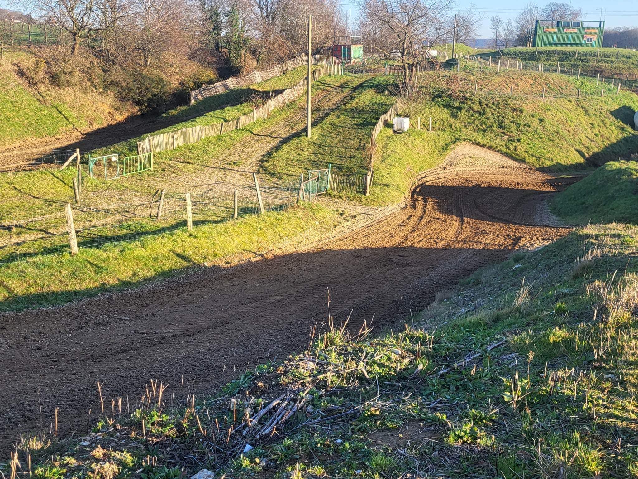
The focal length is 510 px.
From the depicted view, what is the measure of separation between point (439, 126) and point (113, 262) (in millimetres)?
31172

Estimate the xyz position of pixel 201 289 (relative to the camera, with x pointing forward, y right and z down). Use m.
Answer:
(15.09, -3.48, 1.48)

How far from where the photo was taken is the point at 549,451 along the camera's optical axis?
5.44m

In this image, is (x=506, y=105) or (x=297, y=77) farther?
(x=297, y=77)

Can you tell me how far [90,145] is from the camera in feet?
117

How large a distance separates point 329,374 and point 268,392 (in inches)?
35.5

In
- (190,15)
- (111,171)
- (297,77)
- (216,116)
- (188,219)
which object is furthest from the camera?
(190,15)

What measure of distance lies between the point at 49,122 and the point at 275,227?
27814 mm

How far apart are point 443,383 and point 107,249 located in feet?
39.1

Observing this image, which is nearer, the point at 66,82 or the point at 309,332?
the point at 309,332

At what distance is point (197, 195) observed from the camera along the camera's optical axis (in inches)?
978

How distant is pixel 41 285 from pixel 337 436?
10.7 meters

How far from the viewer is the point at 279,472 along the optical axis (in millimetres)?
5488

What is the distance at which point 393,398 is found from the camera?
689cm

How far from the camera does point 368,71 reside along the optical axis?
5953cm

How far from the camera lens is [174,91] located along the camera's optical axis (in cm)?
4991

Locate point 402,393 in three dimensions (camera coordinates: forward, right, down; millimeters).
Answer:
(7035, 1160, 2123)

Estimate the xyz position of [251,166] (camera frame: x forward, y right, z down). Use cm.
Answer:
(3091, -407, -443)

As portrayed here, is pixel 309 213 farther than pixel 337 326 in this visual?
Yes

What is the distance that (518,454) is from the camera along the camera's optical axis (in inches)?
216

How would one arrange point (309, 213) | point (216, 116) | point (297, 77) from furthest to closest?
point (297, 77) > point (216, 116) > point (309, 213)

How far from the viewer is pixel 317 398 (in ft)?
22.8

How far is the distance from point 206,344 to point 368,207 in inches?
597
